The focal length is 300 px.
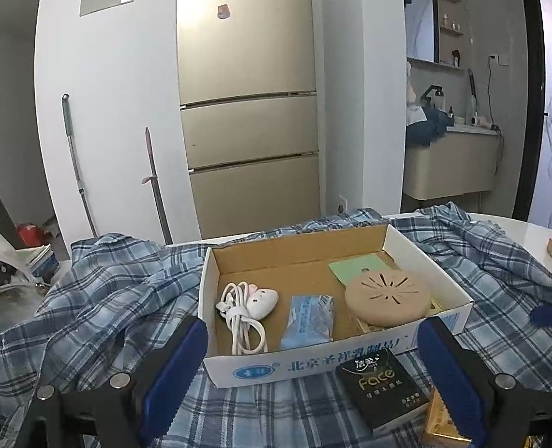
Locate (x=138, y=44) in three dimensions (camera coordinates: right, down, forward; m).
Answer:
(-0.750, -0.940, 1.234)

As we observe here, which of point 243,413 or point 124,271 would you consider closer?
point 243,413

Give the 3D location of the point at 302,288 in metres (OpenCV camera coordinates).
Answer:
(0.030, 0.074, 0.335)

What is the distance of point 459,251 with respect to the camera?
35.0cm

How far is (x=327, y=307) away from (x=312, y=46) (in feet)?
3.516

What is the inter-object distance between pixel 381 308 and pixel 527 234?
414 mm

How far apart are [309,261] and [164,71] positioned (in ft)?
4.654

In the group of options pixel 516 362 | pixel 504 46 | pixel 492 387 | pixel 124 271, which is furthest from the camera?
pixel 504 46

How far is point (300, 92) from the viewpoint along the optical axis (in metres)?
1.073

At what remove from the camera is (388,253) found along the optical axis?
0.380 meters

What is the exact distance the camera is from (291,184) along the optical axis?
1.207 metres

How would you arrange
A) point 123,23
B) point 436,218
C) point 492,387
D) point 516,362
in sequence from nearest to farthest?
1. point 492,387
2. point 516,362
3. point 436,218
4. point 123,23

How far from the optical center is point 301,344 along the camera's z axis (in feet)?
0.725

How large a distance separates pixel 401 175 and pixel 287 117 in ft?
2.277

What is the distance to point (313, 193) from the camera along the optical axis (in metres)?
1.244

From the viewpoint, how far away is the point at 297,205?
1248 mm

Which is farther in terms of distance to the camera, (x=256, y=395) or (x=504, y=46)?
(x=504, y=46)

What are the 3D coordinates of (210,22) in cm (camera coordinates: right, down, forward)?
(-26.4, -73.5, 89.0)

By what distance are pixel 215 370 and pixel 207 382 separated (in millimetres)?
35

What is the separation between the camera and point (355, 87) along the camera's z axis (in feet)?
4.184

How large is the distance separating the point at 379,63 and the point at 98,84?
142.5cm

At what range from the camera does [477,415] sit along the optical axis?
0.052 meters

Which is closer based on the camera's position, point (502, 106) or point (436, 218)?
point (436, 218)
